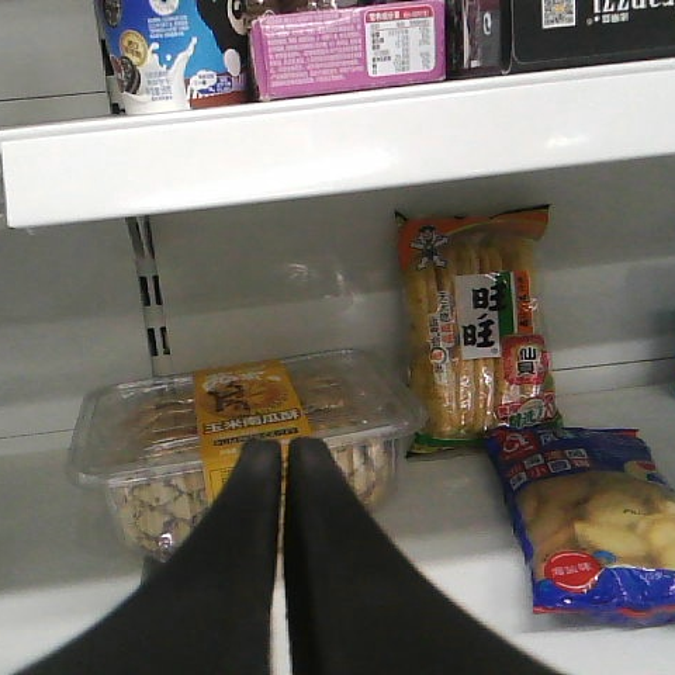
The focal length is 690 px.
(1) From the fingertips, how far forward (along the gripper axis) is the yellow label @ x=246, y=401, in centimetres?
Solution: Around 34.0 cm
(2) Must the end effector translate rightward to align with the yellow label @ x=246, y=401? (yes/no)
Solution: No
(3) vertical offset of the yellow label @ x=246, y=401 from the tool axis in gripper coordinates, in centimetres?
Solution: 16.5 cm down
